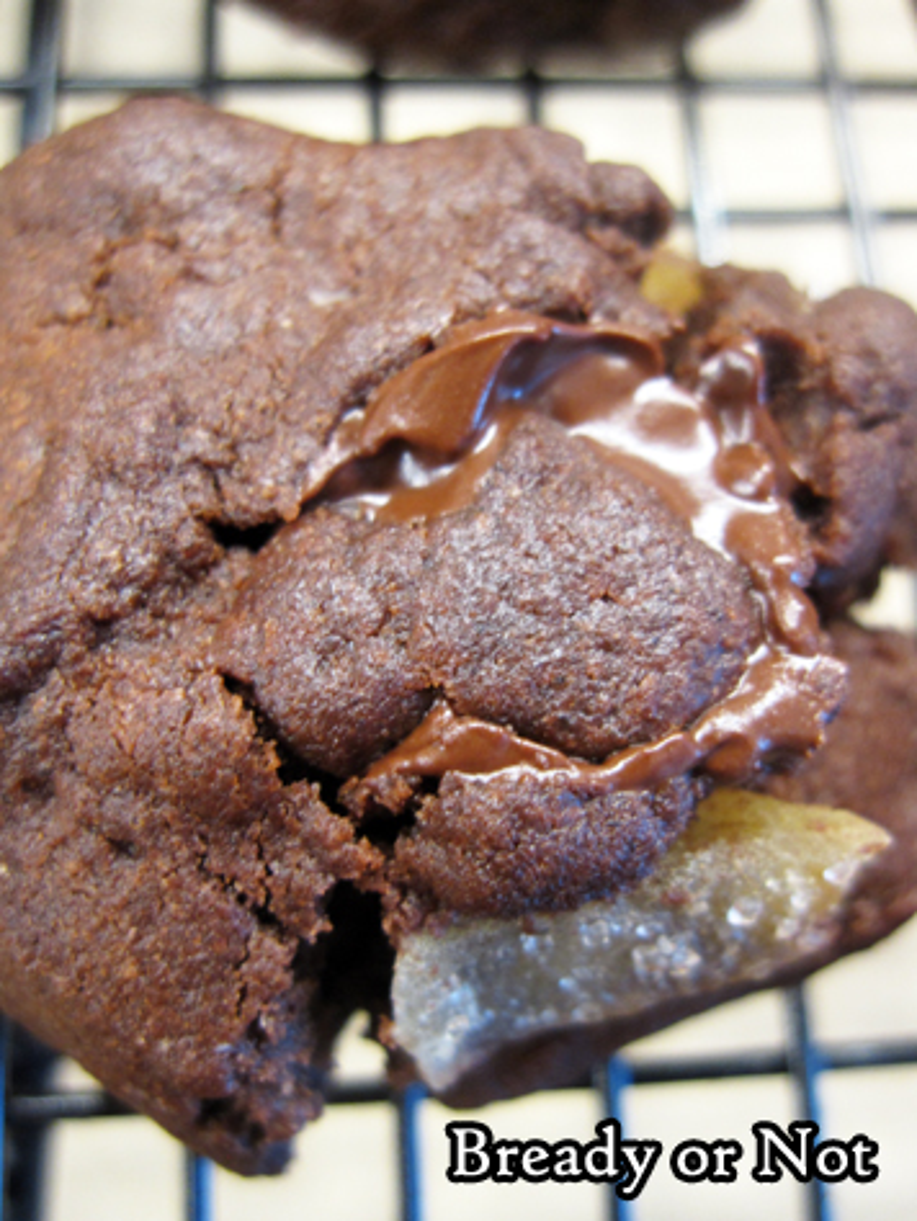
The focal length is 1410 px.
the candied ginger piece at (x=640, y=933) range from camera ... 77 mm
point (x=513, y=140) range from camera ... 82 mm
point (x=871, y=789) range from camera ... 85 mm
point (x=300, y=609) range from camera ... 72 mm
